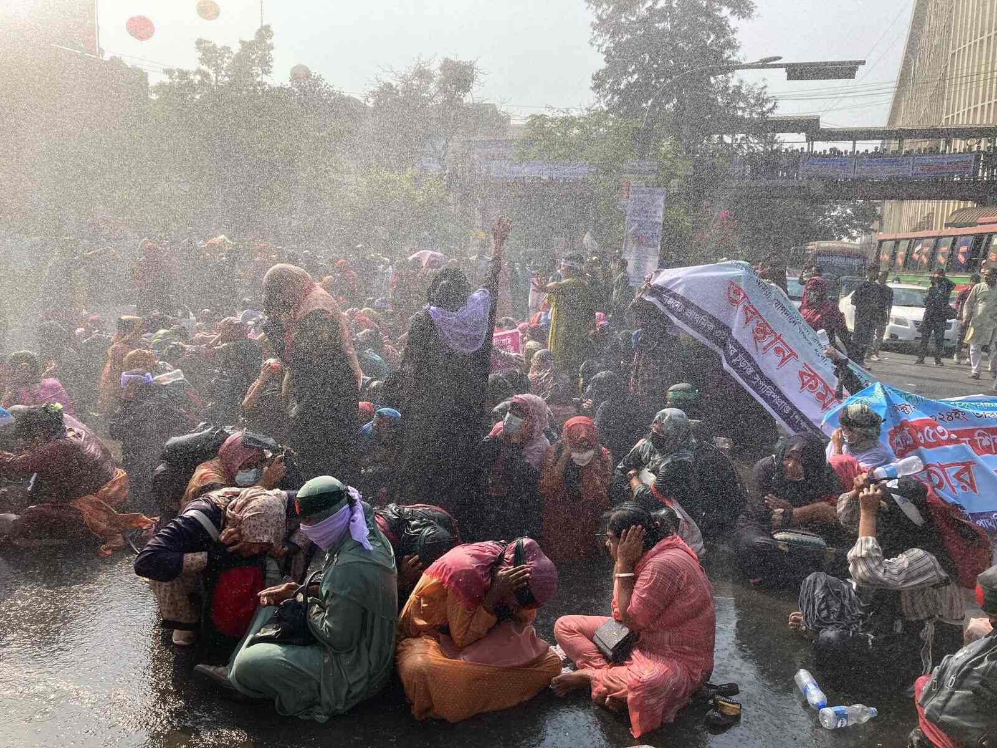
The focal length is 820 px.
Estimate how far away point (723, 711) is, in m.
3.777
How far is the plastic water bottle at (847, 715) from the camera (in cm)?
379.9
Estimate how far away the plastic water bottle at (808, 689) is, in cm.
400.4
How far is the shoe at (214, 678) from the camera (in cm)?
375.0
